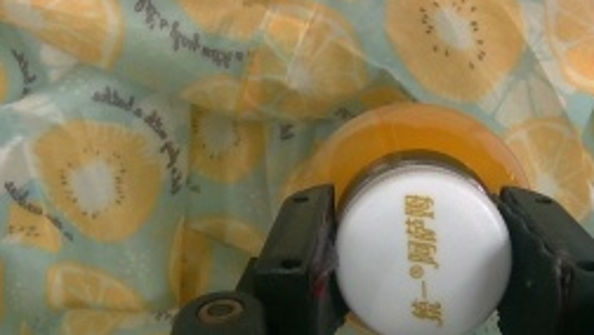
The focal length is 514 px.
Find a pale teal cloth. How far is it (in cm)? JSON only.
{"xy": [93, 154], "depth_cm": 18.1}
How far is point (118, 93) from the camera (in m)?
0.18
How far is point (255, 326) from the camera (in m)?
0.07
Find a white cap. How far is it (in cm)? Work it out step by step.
Pixel: (425, 272)
Edges: (338, 255), (510, 255)
Span in pixels = 510 - 338 = 172 px
True span: about 3.1 cm
Distance = focal length * true span / span in pixels = 514 * 3.1 / 172 = 9.3 cm
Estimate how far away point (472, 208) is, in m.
0.09
